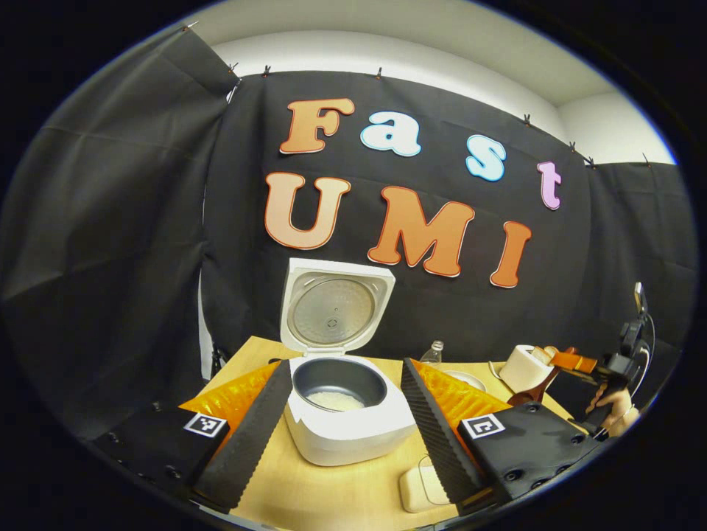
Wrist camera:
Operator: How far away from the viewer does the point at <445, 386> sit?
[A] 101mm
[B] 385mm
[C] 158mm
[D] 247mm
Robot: [A] 101mm
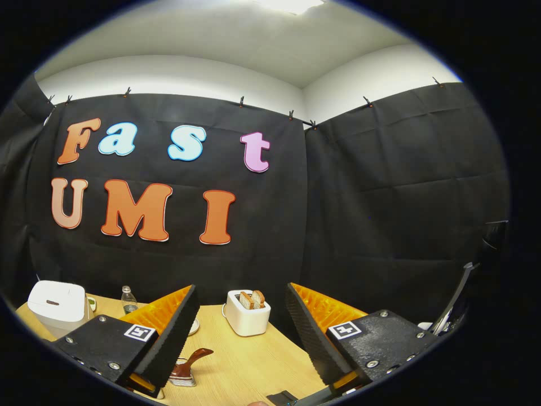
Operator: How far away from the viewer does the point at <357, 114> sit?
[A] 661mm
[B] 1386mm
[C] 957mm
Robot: [C] 957mm
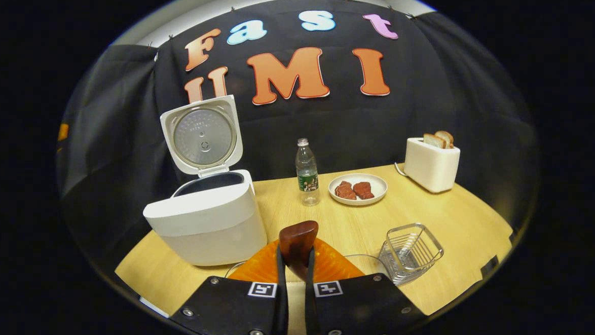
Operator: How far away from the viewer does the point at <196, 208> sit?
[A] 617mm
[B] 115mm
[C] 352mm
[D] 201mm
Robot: [D] 201mm
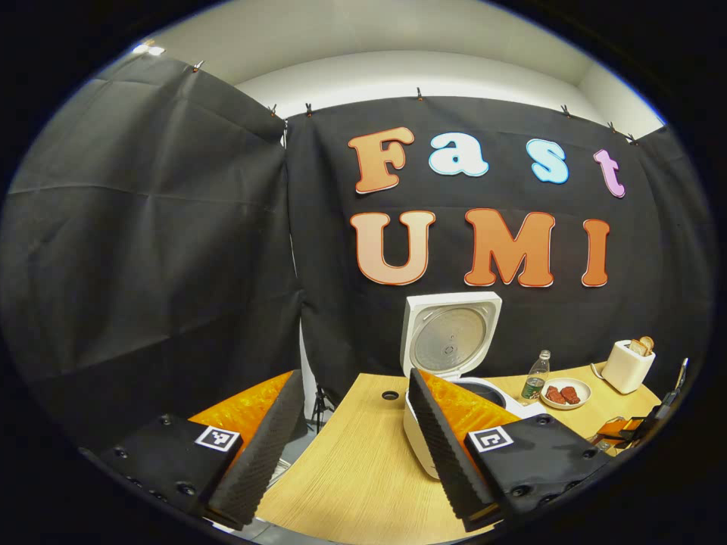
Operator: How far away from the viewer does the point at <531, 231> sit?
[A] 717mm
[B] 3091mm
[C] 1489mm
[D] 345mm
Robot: [A] 717mm
